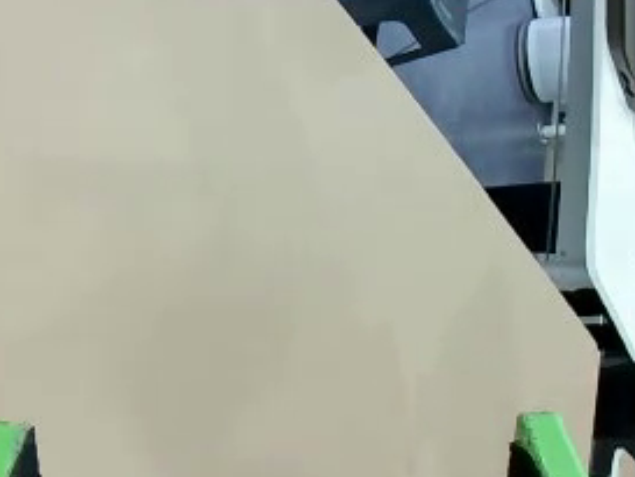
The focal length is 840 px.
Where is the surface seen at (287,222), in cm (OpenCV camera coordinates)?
(-1.8, -1.0, 50.1)

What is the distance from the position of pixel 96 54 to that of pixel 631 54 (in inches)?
55.73

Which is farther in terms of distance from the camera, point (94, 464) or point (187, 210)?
point (187, 210)

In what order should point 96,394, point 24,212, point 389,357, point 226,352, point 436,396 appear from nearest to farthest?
1. point 24,212
2. point 96,394
3. point 226,352
4. point 389,357
5. point 436,396

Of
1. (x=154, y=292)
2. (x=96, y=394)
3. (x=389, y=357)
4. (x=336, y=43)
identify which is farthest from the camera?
(x=389, y=357)

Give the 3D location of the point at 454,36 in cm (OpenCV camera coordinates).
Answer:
(32.8, -47.5, 194.2)

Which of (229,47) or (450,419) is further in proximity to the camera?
(450,419)

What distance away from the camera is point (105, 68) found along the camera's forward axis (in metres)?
0.37

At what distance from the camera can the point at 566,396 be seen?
1069mm

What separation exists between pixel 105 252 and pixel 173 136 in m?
0.07

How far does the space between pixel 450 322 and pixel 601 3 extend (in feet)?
3.30

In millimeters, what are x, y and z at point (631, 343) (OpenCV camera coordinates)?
(609, 205, 1557)

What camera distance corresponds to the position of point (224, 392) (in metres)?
0.44

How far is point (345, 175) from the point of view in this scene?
0.56 m

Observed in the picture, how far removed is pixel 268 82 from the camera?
489 mm

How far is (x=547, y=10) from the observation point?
3.59 metres

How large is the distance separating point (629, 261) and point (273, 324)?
1219 mm

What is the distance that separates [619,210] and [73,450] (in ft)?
4.33

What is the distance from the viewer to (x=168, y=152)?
411mm

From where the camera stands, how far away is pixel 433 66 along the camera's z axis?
113.95 inches

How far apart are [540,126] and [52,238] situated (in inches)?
148.11

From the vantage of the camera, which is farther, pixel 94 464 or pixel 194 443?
pixel 194 443

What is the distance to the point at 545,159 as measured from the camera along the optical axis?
3846 mm
